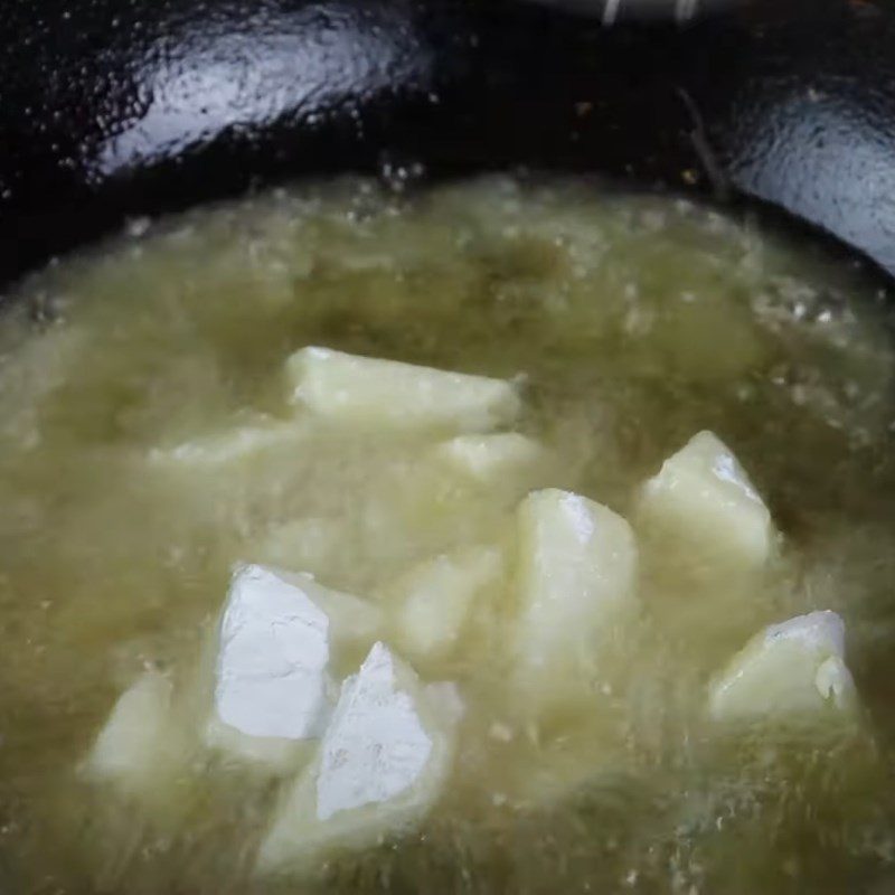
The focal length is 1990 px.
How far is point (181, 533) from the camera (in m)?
0.383
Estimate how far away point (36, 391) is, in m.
0.413
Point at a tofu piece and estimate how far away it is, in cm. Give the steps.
Pixel: (396, 393)
Edges: (289, 377), (519, 408)
Size in pixels = sqrt((519 - 289)^2 + (408 - 377)^2) = 232 px
Real size ≈ 4.7 cm
Distance = focal length * real size / size in pixels = 1990 * 4.7 / 232 = 40.3 cm
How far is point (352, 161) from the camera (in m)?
0.466
